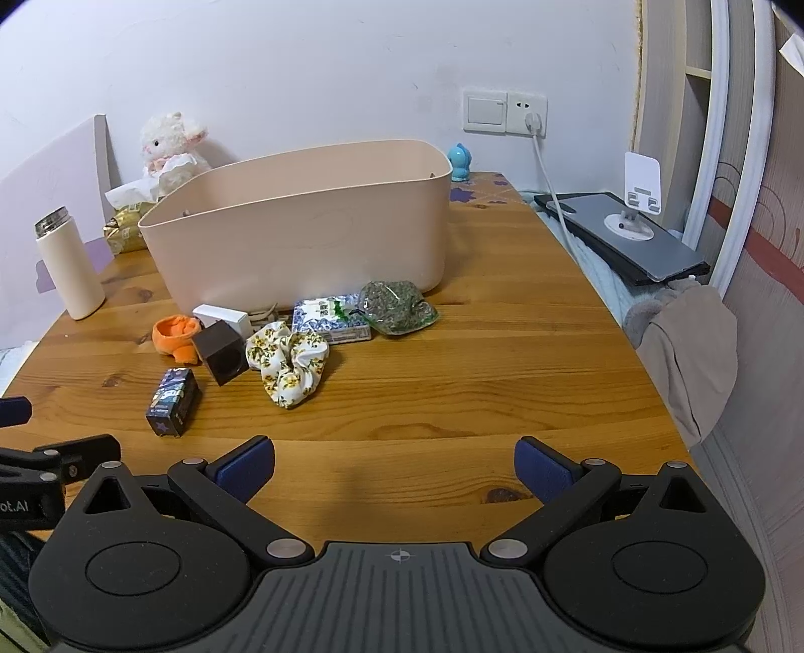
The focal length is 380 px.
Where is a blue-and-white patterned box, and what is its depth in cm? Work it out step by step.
Position in the image: (329, 322)
Opposite edges: (292, 325), (362, 317)
Apparent size = sqrt((362 - 292)^2 + (325 - 317)^2) = 70 px
True size ≈ 5.8 cm
Distance = focal length * true size / apparent size = 380 * 5.8 / 70 = 31.5 cm
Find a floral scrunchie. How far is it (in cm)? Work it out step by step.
Position in the image: (289, 364)
Opposite edges: (261, 378), (323, 337)
Apparent size = sqrt((323 - 261)^2 + (378 - 337)^2) = 74 px
True size ≈ 5.6 cm
Distance = focal length * true size / apparent size = 380 * 5.6 / 74 = 28.8 cm
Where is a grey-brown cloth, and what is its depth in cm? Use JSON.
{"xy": [689, 352], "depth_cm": 41.4}
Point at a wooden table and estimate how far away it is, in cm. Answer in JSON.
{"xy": [503, 362], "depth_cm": 28.3}
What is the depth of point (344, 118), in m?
0.615
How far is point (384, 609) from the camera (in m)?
0.044
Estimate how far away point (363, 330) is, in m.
0.299
